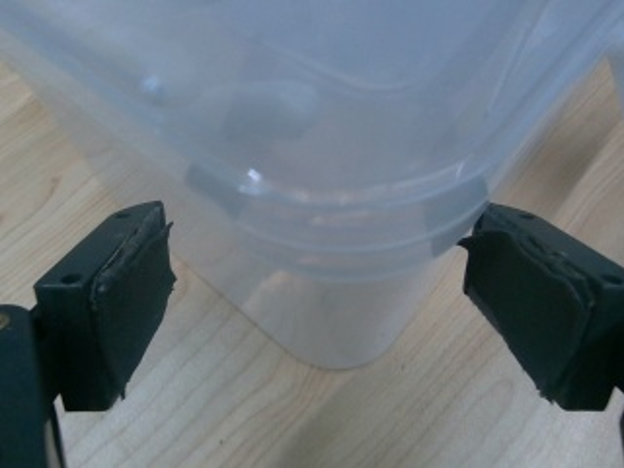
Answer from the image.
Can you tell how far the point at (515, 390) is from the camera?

0.158 meters

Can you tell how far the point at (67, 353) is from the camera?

0.067 meters

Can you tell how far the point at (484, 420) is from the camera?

0.153 meters

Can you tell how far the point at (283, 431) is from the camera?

0.152 meters

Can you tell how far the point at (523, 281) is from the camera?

0.086 meters

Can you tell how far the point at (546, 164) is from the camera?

0.215 meters

